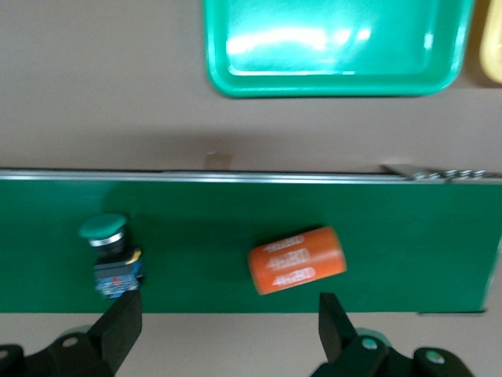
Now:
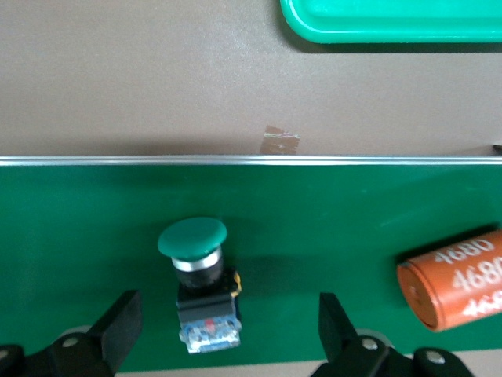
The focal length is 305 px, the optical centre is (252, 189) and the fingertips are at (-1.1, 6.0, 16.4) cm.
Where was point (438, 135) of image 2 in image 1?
[337, 157]
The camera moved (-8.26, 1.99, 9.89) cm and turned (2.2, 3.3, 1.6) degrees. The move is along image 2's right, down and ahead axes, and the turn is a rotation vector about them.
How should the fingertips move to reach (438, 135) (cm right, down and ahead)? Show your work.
Same point in image 1: (337, 157)
Lens distortion: small
Without the rotation = (337, 157) rotated by (-2.2, -3.3, -1.6) degrees = (317, 167)
Parallax in x = 317 - 438 = -121 px
Pixels from centre = 317 - 252 = 65 px
Depth = (focal length · move right - pixels from centre · move ahead) / parallax = (305 · (-8.26) - 65 · 9.89) / (-121) = (-2519.3 - 642.85) / (-121) = -3162.15 / (-121) = 26.1 cm
Right of the camera = (x - centre x) · depth / focal length = (438 - 252) · 26.1 / 305 = 15.9 cm
Down from the camera = (y - centre y) · depth / focal length = (135 - 189) · 26.1 / 305 = -4.6 cm
Offset = (right, down, depth) - fingertips = (15.9, -4.6, 26.1) - (-1.1, 6.0, 16.4) = (17.0, -10.6, 9.7) cm
Between the fingers? no
